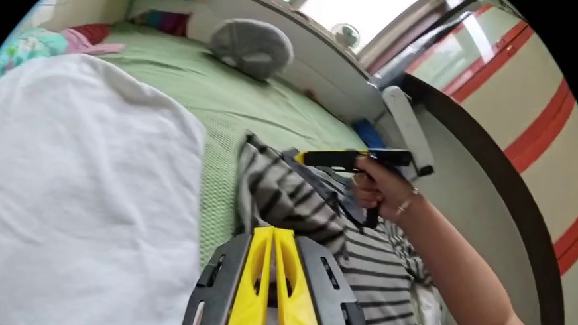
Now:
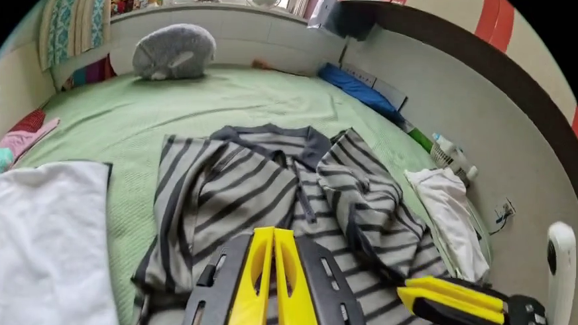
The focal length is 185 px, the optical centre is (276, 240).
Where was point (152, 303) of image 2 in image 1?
hidden
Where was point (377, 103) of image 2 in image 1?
hidden
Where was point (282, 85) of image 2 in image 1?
[326, 124]
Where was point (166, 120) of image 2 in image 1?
[240, 113]
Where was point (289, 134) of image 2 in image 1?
[336, 179]
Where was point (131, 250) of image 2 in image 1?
[209, 228]
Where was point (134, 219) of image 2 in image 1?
[215, 199]
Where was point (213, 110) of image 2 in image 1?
[278, 125]
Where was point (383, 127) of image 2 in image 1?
hidden
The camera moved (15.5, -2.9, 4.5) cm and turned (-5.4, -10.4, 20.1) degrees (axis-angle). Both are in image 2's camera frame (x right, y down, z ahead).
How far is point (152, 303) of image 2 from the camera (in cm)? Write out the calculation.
In image 1: hidden, so can't triangulate
Estimated depth ≈ 19.2 cm
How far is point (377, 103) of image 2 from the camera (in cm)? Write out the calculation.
In image 1: hidden, so can't triangulate
Estimated depth ≈ 88.3 cm
